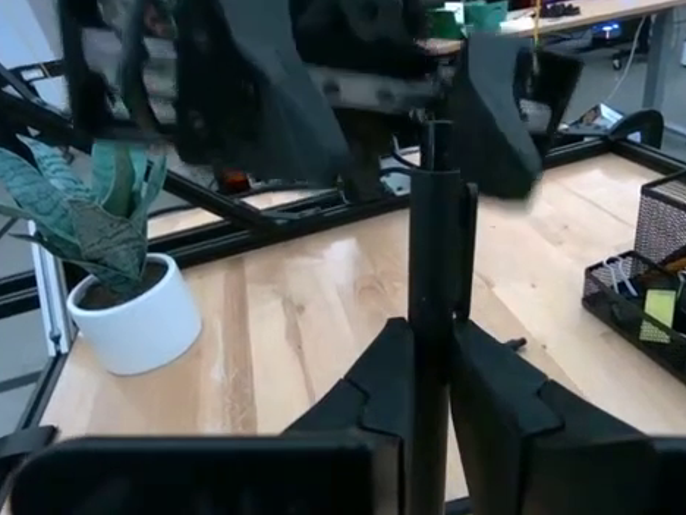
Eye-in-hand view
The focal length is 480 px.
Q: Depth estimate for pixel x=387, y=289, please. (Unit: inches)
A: The camera is 19.1 inches from pixel x=387, y=289.
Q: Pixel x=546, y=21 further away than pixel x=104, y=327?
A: yep
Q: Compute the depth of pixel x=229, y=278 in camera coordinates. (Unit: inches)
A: Looks like 22.3 inches.
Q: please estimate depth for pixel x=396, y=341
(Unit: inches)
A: Pixel x=396, y=341 sits about 3.6 inches away.
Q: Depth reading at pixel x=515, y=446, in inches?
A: It's about 2.4 inches away.
